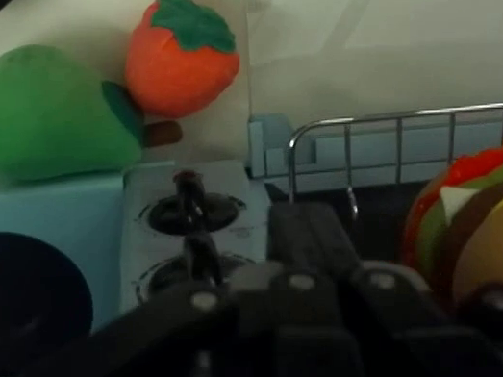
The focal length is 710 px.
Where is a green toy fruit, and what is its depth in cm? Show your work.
Position in the image: (54, 127)
Edge pixels: (55, 48), (55, 177)
Span in the image = 177 − 48 = 129 px
Actual span ≈ 5.9 cm
Distance from the camera = focal length × actual span / span in the image = 710 × 5.9 / 129 = 32.5 cm
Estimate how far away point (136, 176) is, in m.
0.332
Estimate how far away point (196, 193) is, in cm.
28.0
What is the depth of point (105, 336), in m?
0.111
